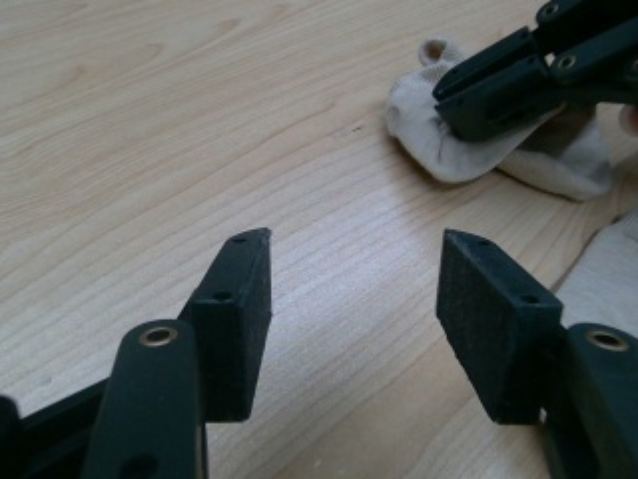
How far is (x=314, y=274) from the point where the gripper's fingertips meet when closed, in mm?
50

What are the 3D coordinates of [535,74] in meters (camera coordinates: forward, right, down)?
(0.147, 0.074, -0.056)

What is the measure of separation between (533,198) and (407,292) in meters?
0.079

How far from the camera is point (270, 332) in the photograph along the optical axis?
148 millimetres

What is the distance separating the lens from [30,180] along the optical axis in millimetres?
178

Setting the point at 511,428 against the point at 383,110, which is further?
the point at 383,110

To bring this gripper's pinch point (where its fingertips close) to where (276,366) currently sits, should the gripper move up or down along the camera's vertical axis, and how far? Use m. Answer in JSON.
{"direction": "down", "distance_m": 0.034}

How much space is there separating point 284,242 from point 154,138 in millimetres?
82

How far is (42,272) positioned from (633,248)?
22.7cm

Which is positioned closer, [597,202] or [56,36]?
[597,202]

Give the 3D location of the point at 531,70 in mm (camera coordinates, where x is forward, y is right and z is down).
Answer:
(147, 72, -57)

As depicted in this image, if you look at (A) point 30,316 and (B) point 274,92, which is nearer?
(A) point 30,316

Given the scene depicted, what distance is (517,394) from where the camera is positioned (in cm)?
7.4

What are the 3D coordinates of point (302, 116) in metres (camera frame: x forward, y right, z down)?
(0.212, -0.008, -0.060)

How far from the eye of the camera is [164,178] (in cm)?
18.4

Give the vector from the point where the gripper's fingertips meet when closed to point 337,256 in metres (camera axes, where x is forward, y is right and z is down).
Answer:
(0.053, -0.001, -0.001)

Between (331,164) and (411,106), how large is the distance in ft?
0.142

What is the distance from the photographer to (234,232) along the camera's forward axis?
6.69 inches

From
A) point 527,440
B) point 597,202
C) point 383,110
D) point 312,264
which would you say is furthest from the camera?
point 383,110

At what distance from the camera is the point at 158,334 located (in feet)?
0.228

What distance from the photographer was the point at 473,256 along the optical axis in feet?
0.287

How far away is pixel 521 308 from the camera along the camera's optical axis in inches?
2.73

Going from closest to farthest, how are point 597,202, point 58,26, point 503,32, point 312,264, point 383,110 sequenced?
point 312,264 → point 597,202 → point 383,110 → point 58,26 → point 503,32

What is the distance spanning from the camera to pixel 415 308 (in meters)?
0.156

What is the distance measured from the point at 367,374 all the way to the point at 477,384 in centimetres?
6.2

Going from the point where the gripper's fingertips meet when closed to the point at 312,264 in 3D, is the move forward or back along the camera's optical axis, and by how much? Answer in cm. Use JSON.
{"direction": "forward", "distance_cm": 5.0}

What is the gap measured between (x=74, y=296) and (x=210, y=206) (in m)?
0.059
